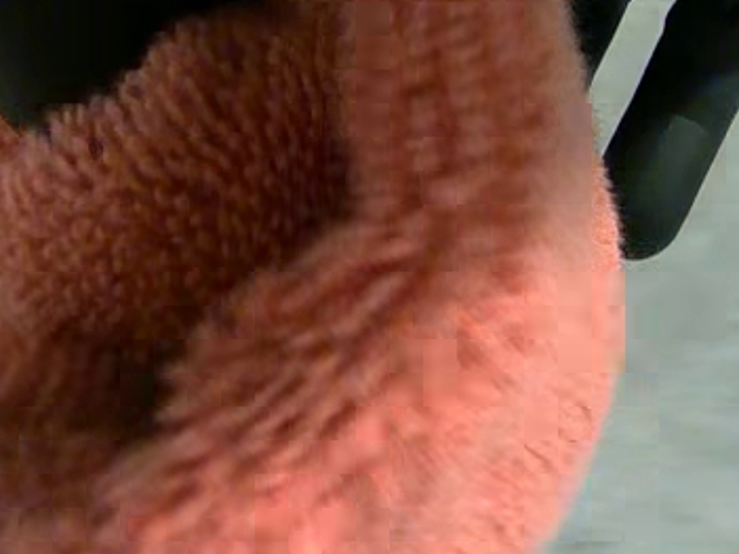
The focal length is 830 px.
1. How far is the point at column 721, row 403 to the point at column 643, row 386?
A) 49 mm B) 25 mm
A
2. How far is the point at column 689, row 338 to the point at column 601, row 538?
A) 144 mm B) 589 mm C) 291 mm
A
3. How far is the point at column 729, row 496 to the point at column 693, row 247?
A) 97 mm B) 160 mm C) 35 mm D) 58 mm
B
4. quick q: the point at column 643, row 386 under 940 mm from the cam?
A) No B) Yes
B
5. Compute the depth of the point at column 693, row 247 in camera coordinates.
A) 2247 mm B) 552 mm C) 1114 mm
B
